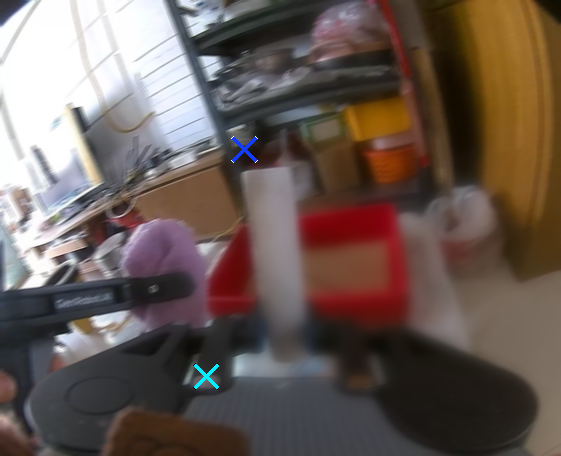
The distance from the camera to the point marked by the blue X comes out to 80.7 centimetres.
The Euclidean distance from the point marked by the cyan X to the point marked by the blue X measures 83.0 centimetres.
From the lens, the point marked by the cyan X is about 5.8 centimetres away.
